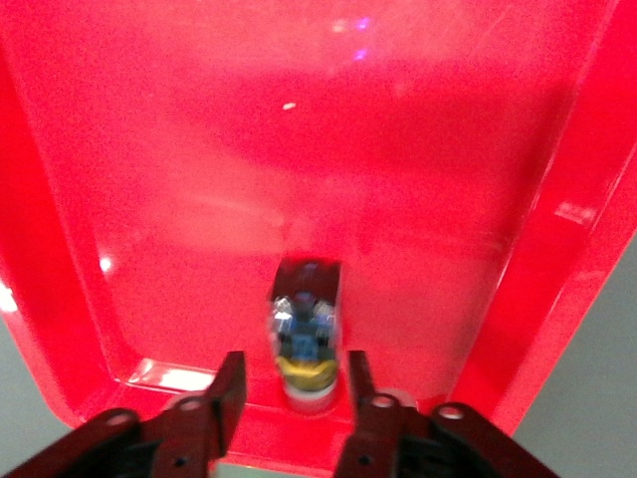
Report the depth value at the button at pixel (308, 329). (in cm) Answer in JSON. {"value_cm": 15.7}
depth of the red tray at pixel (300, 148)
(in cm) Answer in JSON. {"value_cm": 15.6}
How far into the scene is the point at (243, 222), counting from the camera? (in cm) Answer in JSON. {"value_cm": 17.8}
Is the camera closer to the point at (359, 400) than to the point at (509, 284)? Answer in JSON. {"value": true}
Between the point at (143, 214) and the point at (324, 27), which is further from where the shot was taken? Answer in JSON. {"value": "point at (143, 214)"}
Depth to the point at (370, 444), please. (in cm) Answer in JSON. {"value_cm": 9.0}
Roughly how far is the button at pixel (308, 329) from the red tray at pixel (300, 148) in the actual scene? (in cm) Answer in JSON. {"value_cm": 7.3}
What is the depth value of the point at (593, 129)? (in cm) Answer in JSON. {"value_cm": 13.1}
